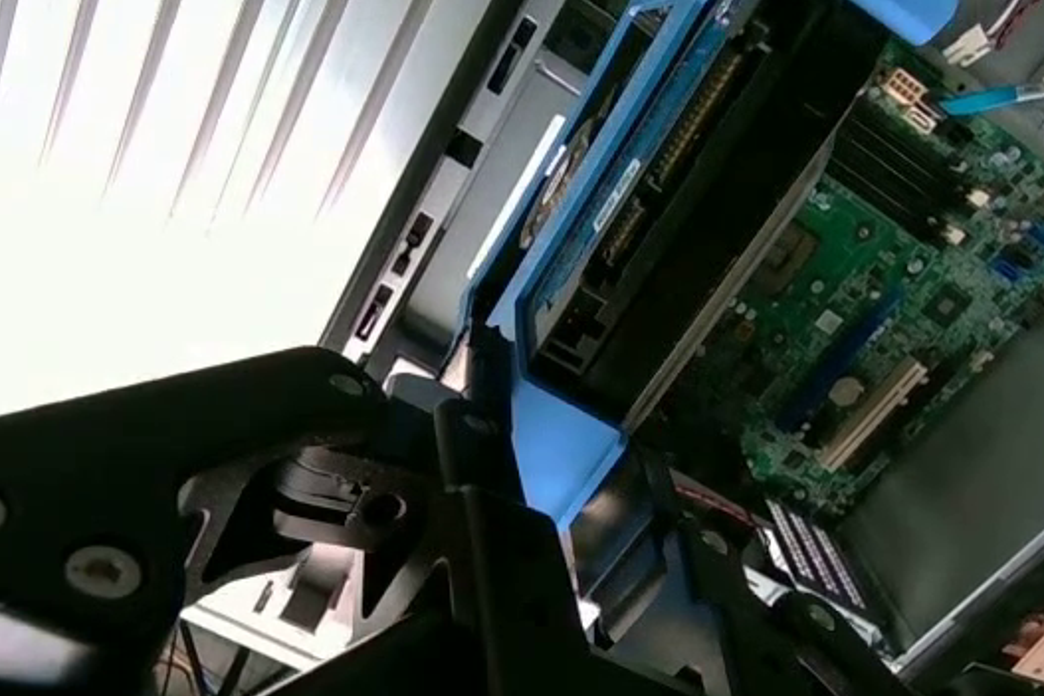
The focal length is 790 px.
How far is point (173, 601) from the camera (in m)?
0.069
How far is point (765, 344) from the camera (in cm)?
48.2
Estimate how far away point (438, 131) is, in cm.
29.1
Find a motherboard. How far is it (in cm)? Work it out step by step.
Pixel: (936, 238)
Edges: (776, 494), (1007, 135)
Size in pixels = √((1007 - 776)² + (494 - 135)²) = 427 px
Physical size ≈ 24.4 cm
Depth = focal length × physical size / size in pixels = 790 × 24.4 / 427 = 45.1 cm
